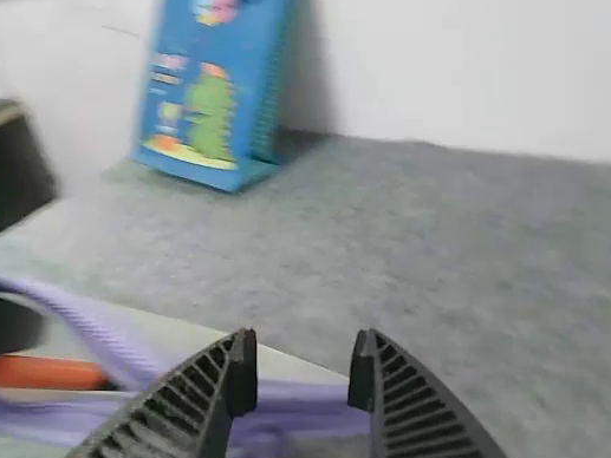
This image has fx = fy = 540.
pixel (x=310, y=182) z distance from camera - 50.5 cm
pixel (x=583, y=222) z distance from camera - 36.9 cm
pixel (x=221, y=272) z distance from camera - 43.6 cm
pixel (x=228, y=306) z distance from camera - 40.2 cm
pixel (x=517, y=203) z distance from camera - 40.3 cm
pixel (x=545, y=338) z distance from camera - 31.0 cm
